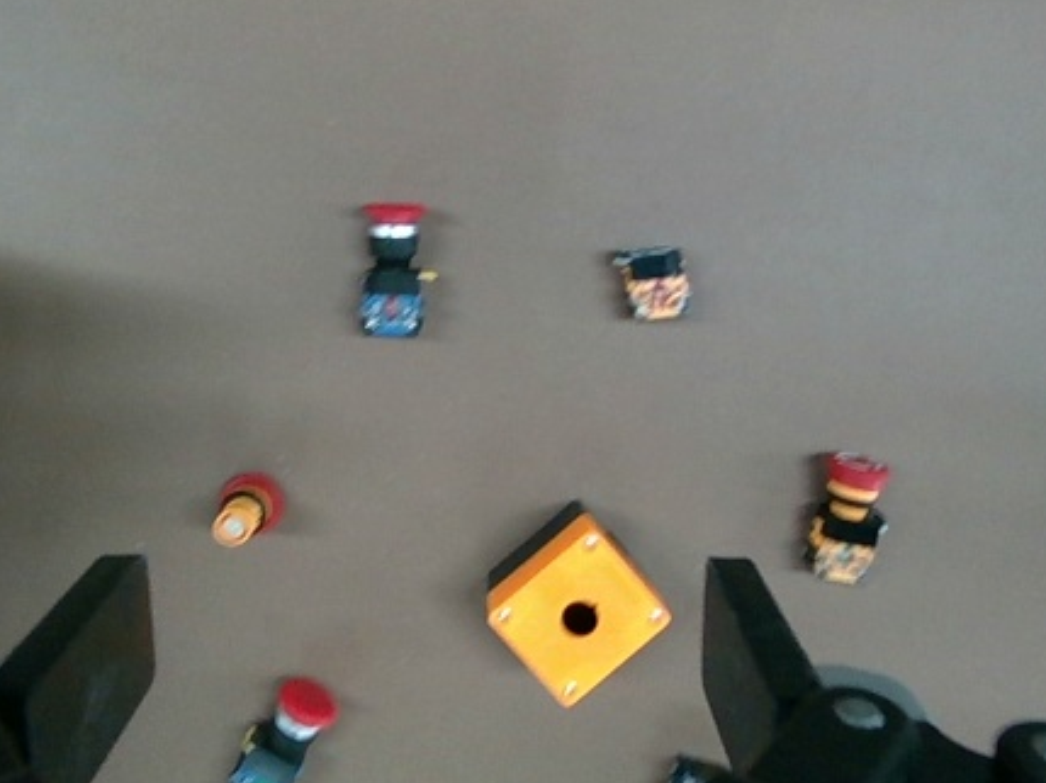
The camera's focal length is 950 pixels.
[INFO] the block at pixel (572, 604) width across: 0.083 m
